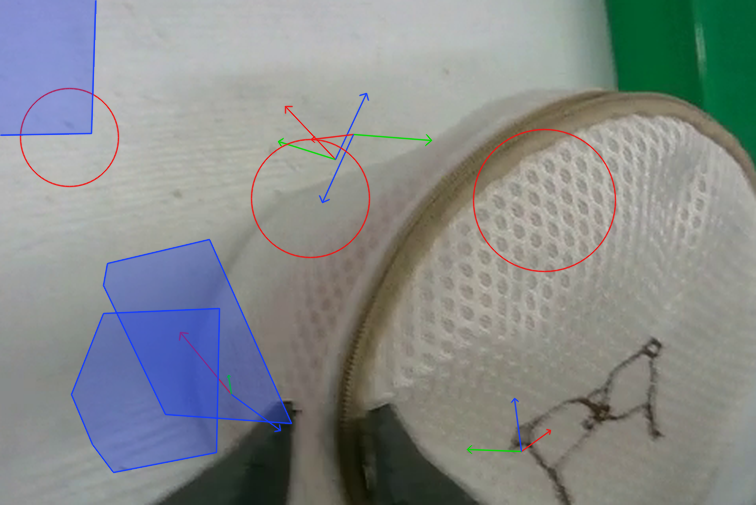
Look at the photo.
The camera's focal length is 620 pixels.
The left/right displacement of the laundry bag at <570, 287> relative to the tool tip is 2.3 inches to the right.
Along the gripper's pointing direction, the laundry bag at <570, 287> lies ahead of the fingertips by 1.0 inches.
